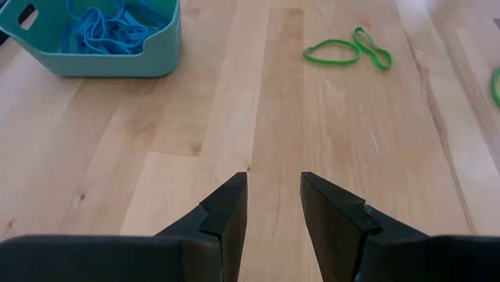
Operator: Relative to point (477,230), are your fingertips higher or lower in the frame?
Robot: Higher
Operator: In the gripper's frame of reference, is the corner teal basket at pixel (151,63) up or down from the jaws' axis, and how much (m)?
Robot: Up 0.044 m
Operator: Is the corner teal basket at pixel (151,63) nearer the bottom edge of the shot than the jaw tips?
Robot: No
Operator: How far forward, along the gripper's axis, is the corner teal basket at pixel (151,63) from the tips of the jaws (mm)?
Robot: Approx. 167 mm
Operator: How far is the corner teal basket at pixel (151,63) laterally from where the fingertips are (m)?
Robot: Left 0.111 m
